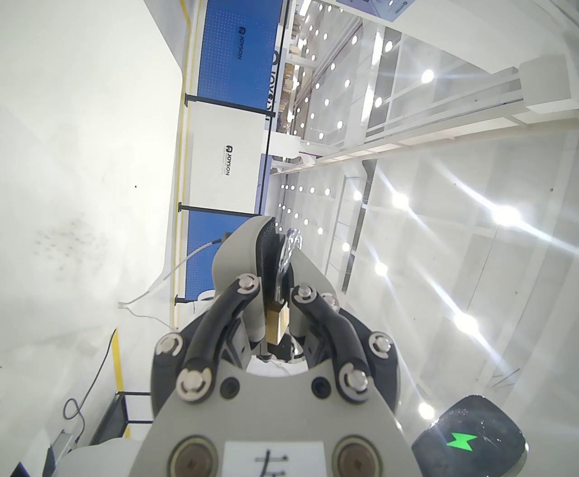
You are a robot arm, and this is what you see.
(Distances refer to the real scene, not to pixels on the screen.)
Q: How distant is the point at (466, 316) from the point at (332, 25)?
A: About 8.82 meters, straight-line.
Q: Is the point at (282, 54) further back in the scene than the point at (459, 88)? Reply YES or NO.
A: NO.
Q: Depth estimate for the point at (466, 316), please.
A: Approximately 4.59 meters.
